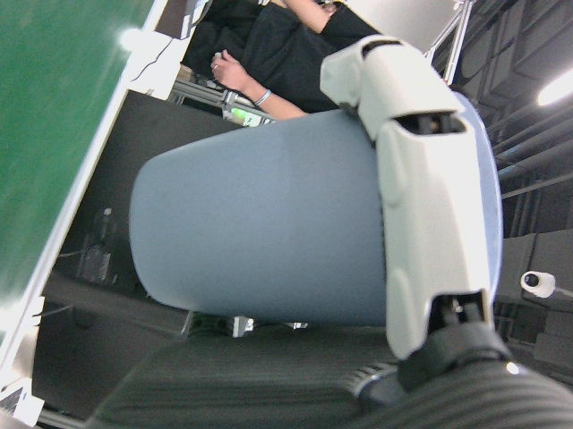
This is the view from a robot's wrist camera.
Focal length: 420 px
Let me know the depth of the cup at x=269, y=223.

Close to 11.2 cm.

Estimate depth: point x=259, y=206.

Point x=259, y=206 sits about 11.3 cm away.

What's the distance to point x=123, y=41 from the camera position?

24.7 cm, roughly.

checking depth order, point x=408, y=378 or point x=197, y=115 nearer the camera?

Closer: point x=408, y=378

